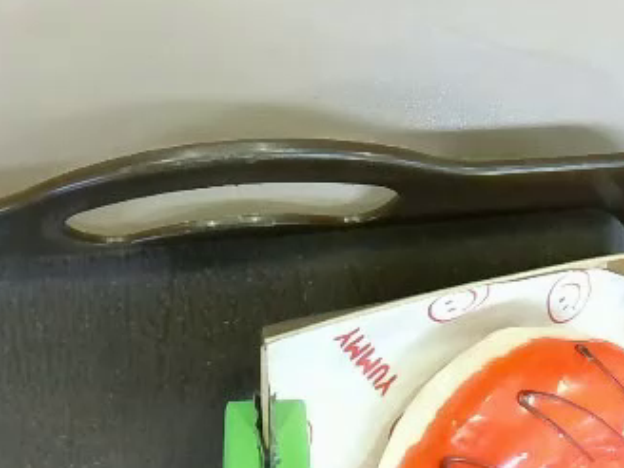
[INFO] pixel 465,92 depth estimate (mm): 186
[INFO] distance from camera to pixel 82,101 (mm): 173
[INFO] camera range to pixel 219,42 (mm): 174
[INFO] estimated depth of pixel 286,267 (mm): 191
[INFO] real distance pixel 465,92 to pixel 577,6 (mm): 44
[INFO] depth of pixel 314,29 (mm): 176
